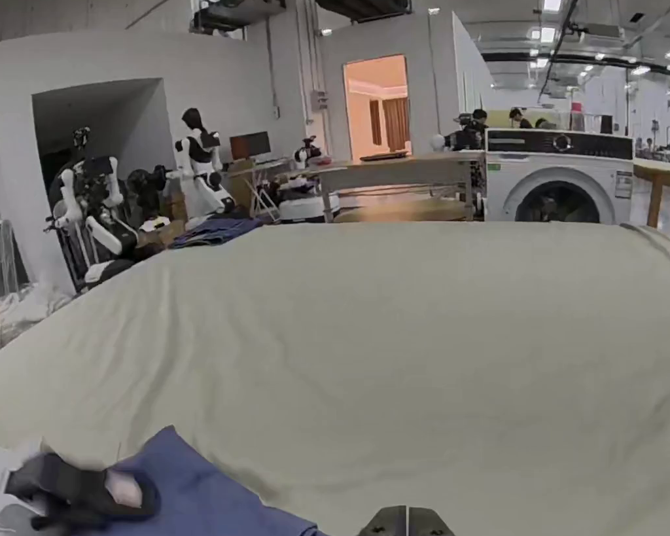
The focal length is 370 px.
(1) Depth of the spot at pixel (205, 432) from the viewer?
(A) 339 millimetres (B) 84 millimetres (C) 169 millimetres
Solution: A
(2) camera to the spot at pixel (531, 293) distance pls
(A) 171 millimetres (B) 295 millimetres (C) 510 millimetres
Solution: C
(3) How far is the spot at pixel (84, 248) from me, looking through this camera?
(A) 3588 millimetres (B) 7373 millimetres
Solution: A
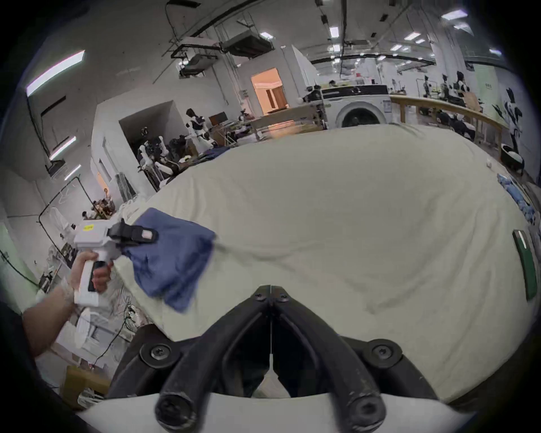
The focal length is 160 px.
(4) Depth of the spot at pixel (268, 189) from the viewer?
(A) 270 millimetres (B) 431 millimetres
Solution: B
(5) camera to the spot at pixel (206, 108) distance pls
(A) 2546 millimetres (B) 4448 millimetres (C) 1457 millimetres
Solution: B
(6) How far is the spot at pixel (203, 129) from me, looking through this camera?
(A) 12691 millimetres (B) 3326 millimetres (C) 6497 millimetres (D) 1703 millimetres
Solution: B
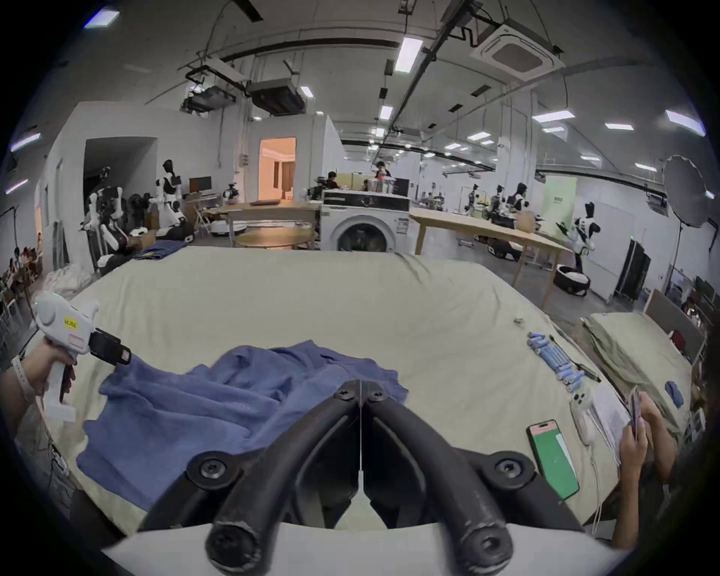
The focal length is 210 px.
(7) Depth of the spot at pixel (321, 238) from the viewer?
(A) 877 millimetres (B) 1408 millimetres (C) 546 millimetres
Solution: B
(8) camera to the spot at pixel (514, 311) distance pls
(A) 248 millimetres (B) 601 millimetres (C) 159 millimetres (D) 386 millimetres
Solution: B
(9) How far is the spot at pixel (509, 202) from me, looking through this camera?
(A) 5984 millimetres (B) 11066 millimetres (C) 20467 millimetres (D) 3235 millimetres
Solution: D
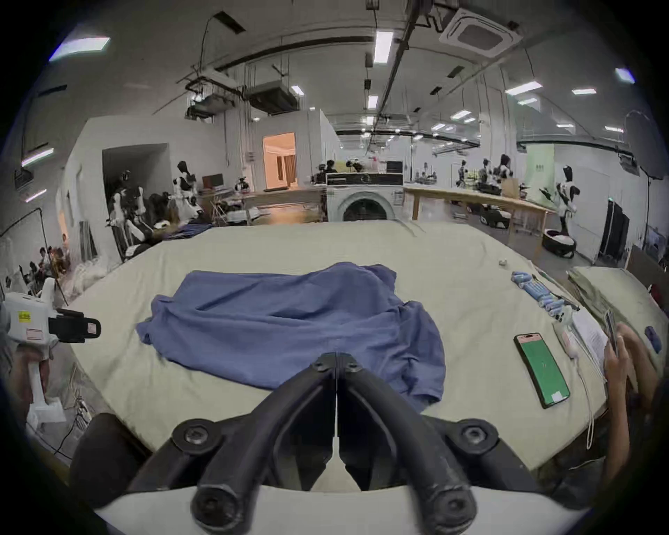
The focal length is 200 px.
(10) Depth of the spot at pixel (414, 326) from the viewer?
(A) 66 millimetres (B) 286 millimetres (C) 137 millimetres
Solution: B
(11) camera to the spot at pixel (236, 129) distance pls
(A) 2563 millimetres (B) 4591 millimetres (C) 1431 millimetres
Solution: B
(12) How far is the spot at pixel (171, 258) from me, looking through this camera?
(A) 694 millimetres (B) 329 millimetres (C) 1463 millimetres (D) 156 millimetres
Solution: A
